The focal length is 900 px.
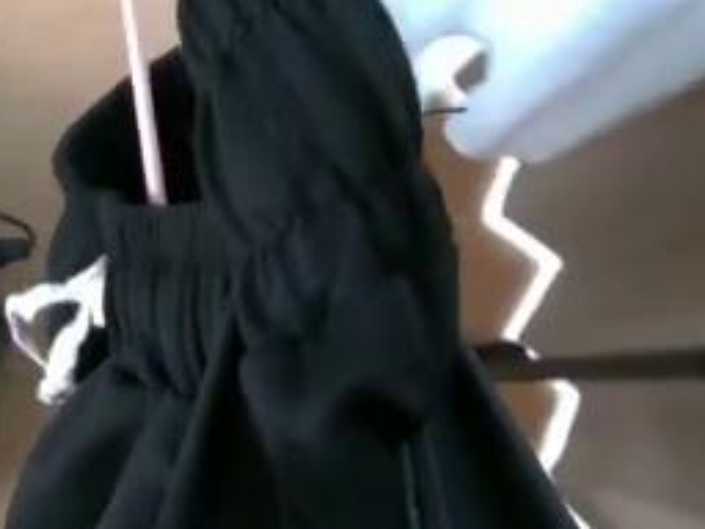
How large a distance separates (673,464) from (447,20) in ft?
1.822

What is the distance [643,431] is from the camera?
3.587 feet

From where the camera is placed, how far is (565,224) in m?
1.319

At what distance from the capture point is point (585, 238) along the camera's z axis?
1.259 metres

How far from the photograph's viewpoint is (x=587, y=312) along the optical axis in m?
1.220

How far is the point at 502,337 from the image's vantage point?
1351 mm

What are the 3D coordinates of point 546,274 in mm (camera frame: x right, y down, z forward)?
(286, 16, 1362)

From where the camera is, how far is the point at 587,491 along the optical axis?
121.1cm

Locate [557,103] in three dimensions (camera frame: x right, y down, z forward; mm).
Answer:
(197, -156, 900)

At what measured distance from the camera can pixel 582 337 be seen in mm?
1211

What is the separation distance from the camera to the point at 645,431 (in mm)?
1087

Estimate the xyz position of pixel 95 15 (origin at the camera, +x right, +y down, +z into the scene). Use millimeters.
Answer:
(-378, -364, 1288)

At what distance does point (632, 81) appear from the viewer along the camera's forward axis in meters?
0.828
